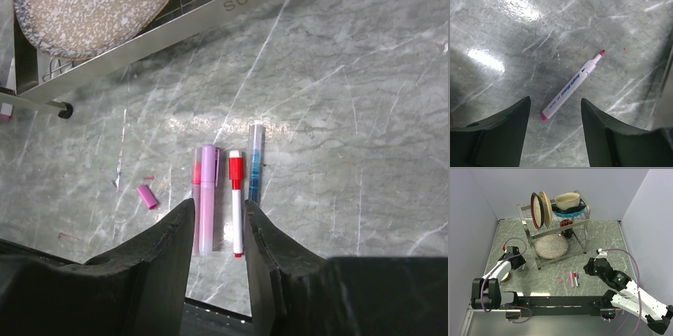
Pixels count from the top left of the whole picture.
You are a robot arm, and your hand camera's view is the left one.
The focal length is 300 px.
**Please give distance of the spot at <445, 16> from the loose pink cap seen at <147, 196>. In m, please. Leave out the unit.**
0.343

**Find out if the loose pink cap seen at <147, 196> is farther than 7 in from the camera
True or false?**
True

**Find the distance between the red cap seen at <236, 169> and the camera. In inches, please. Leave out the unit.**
12.2

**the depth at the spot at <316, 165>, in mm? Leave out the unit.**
291

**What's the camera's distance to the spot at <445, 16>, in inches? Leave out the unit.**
10.0

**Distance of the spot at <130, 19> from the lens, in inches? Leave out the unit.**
12.5

